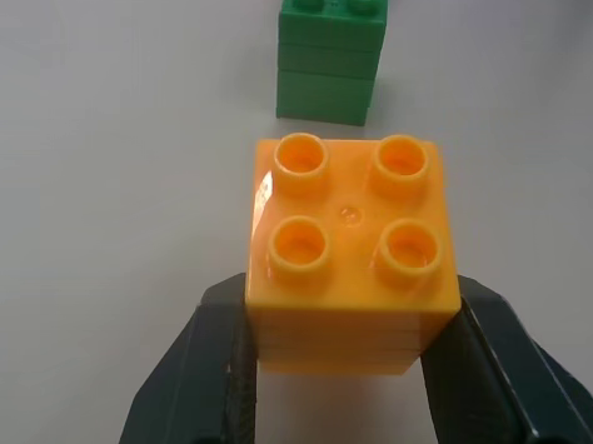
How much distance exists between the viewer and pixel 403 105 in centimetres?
19.0

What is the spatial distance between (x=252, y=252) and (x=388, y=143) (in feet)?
0.098

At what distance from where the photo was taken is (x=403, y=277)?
0.074 m

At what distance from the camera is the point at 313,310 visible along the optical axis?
0.077 m

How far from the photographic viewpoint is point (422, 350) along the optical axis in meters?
0.090

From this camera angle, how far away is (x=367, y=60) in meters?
0.164

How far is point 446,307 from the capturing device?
0.249 feet

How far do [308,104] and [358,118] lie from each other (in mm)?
19

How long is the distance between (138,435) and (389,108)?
15.7 cm

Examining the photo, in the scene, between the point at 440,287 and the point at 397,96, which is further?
the point at 397,96

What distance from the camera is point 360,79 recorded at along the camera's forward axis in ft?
0.555

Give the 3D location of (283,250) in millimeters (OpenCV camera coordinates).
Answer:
(-2, 5, 79)

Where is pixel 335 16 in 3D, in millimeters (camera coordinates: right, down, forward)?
(12, -63, 156)

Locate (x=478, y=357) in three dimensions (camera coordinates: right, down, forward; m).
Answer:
(0.025, 0.019, 0.069)

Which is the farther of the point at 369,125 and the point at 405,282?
the point at 369,125

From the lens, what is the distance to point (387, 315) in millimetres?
77

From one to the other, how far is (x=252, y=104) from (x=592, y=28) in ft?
0.517

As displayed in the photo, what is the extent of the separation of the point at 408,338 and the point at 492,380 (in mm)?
21

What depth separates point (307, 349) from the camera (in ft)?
0.297

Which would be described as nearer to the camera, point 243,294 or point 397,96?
point 243,294
